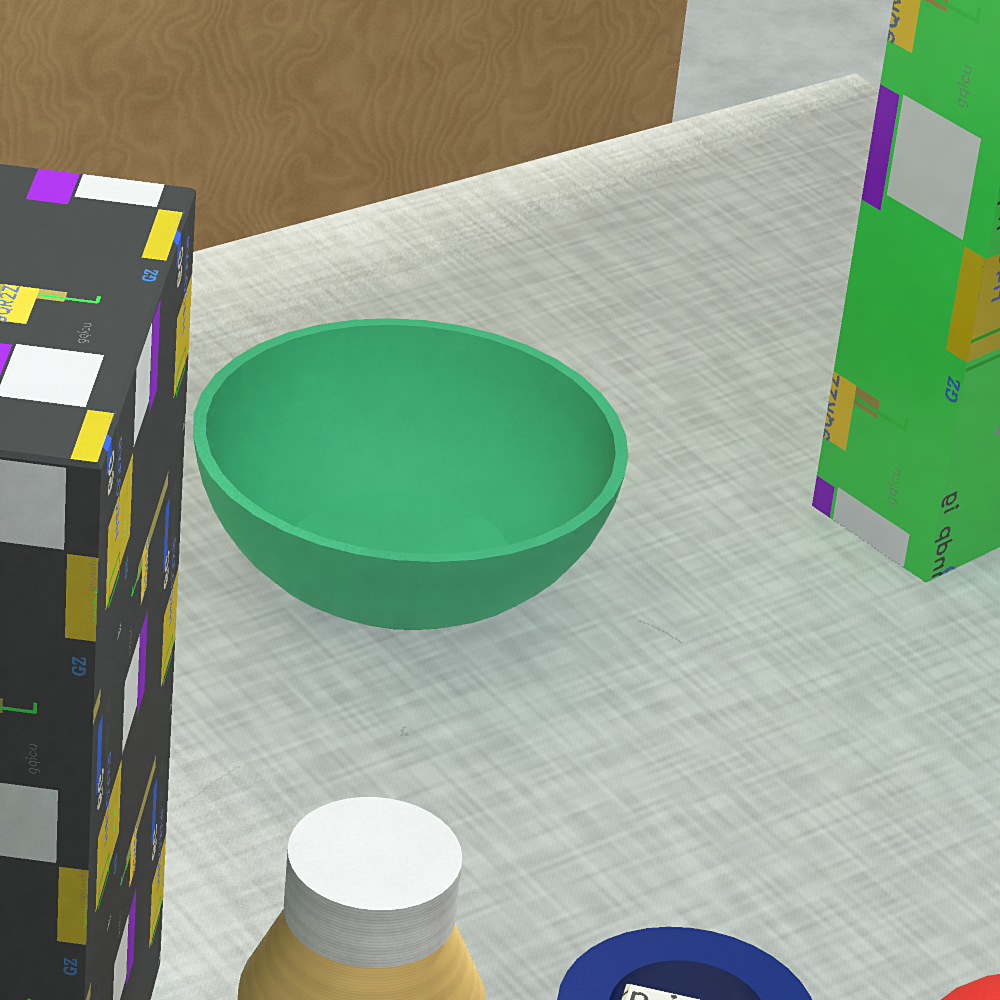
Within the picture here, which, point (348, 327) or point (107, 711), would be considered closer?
point (107, 711)

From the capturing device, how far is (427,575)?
2.751 ft

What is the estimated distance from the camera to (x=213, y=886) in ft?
2.62

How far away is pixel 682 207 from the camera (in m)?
1.05

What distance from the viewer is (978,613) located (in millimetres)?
904

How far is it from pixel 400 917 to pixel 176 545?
10.7 cm

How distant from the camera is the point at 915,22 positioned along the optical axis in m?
0.85

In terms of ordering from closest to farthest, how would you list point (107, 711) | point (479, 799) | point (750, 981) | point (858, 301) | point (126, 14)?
point (107, 711)
point (750, 981)
point (479, 799)
point (858, 301)
point (126, 14)

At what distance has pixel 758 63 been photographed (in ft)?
9.58

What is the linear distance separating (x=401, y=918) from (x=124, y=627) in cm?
7.0

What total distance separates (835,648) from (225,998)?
19.2 centimetres

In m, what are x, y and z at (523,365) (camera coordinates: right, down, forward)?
(0.006, -0.033, 0.912)

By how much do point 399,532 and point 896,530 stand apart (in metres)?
0.12

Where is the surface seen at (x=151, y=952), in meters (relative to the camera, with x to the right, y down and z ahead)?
(-0.070, 0.091, 0.757)

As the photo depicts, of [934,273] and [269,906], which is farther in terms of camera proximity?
[934,273]

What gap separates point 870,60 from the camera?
2940mm

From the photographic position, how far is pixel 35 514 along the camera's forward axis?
0.60 m
